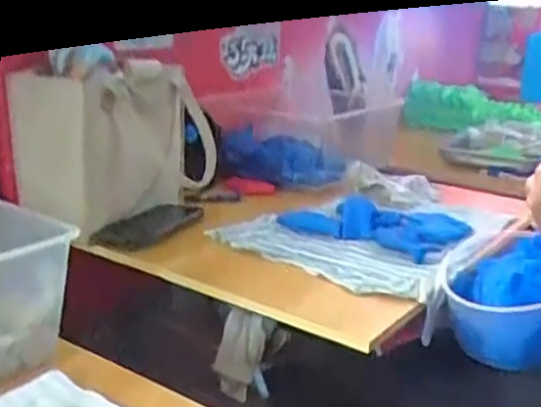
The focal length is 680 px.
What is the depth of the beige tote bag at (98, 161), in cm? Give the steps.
Edges: (13, 149), (217, 149)
Actual size ≈ 29.2 cm
Size in pixels = 217 - 13 = 204 px
Depth = focal length * actual size / size in pixels = 680 * 29.2 / 204 = 97.3 cm
